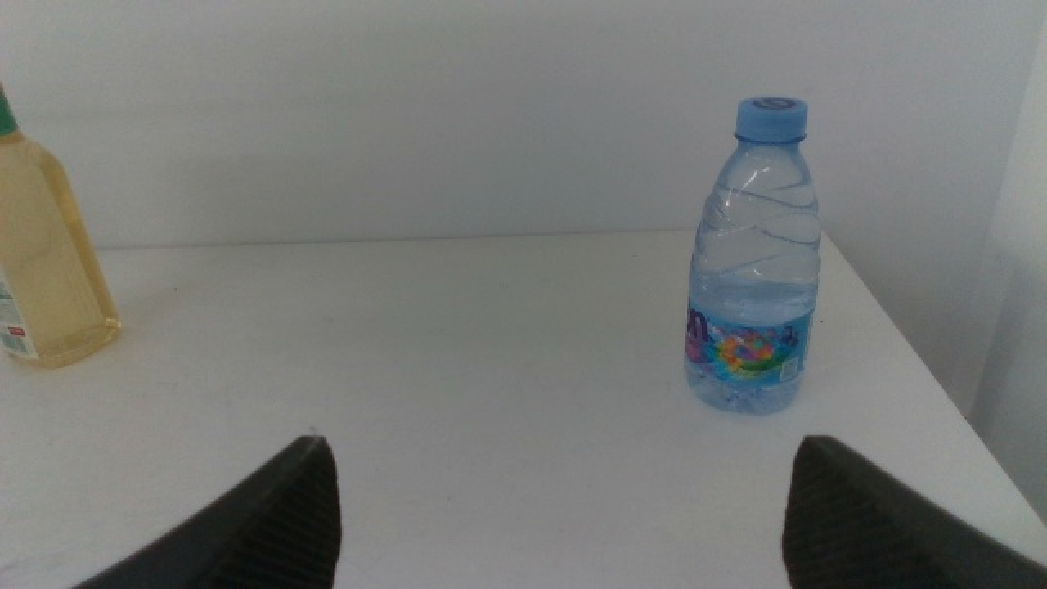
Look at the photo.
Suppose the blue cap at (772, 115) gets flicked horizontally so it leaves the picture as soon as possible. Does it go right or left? right
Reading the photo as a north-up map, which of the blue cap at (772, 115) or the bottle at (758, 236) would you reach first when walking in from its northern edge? the blue cap
